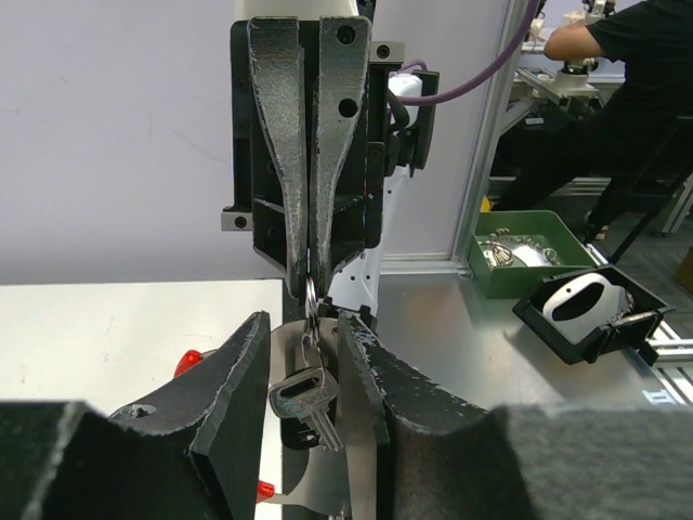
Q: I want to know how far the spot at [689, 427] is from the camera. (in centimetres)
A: about 3.4 centimetres
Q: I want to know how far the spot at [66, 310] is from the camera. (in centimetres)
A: about 73.2 centimetres
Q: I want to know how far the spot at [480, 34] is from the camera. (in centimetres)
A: about 68.5 centimetres
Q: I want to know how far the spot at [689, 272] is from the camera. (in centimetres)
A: about 220.7 centimetres
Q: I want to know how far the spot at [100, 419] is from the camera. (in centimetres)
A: about 3.4 centimetres
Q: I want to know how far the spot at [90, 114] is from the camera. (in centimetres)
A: about 68.6 centimetres
